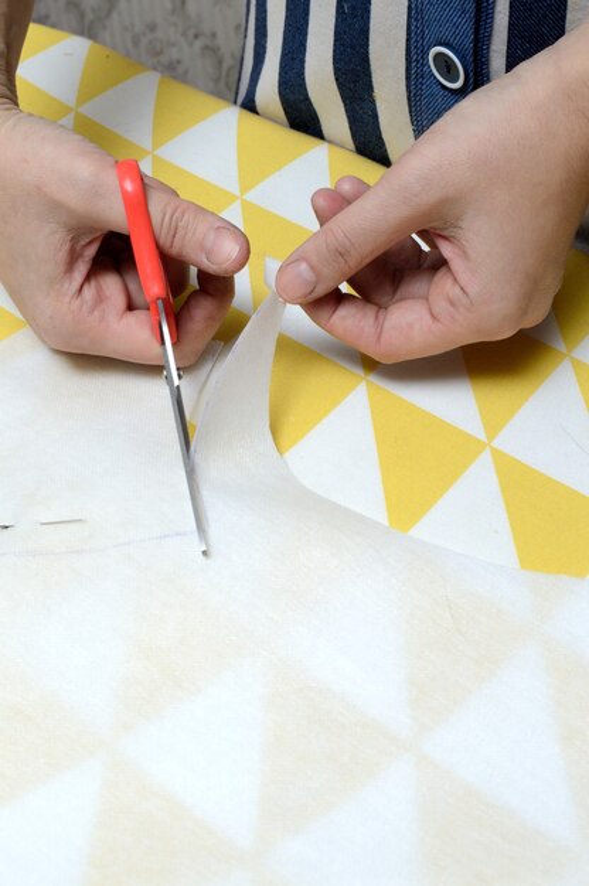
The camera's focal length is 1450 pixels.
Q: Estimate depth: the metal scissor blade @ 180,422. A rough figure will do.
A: Roughly 55 centimeters.
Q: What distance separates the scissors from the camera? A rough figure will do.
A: Around 55 centimeters.
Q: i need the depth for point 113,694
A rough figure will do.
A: 49 centimeters, roughly.
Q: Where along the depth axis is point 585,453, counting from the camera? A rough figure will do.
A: That's 56 centimeters.
